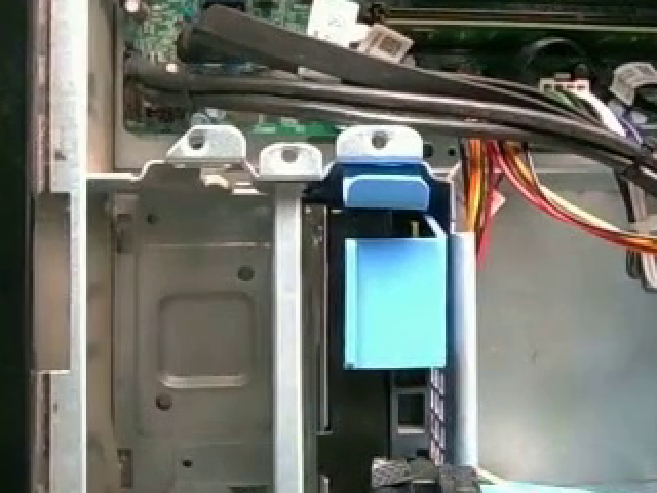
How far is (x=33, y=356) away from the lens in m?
0.144

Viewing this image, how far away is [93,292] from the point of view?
27.9cm

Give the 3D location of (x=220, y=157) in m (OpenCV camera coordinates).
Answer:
(-0.021, -0.018, 0.159)

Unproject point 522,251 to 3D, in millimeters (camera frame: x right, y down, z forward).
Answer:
(79, 2, 325)

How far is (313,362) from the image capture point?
0.555 feet

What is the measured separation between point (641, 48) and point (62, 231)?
229 mm

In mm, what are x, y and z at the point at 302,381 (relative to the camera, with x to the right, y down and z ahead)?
(-5, 27, 169)

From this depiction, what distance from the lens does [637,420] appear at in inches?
13.04

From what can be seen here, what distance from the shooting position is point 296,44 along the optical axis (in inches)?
9.06

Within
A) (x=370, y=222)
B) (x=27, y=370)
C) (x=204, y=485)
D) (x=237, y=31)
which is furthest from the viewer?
(x=204, y=485)

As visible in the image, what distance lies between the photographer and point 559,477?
331mm

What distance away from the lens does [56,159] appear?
0.147 m

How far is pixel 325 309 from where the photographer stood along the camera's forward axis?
0.166 meters

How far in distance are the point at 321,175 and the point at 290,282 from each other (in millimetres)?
23

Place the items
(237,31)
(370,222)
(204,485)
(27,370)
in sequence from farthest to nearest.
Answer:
1. (204,485)
2. (237,31)
3. (370,222)
4. (27,370)

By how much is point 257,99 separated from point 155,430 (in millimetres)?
143

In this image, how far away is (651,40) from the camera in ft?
0.922

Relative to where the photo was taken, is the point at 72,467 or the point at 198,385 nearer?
the point at 72,467

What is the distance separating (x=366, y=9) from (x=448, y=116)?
0.248ft

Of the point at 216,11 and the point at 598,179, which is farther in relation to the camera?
the point at 598,179

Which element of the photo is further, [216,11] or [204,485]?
[204,485]

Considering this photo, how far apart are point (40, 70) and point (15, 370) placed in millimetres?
52
